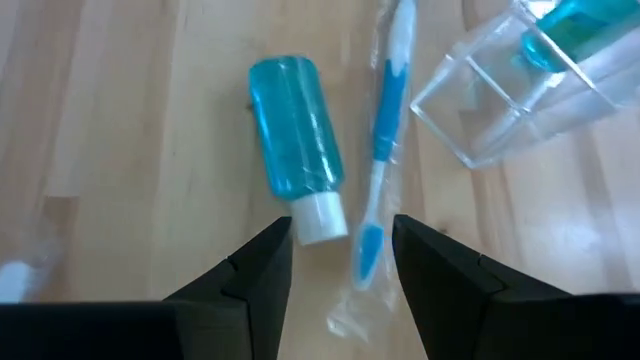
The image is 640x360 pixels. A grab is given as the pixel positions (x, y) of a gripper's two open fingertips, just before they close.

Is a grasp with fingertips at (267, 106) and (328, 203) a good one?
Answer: No

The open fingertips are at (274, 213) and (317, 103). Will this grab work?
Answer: No

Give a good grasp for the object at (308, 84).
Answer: [[238, 164], [350, 144]]

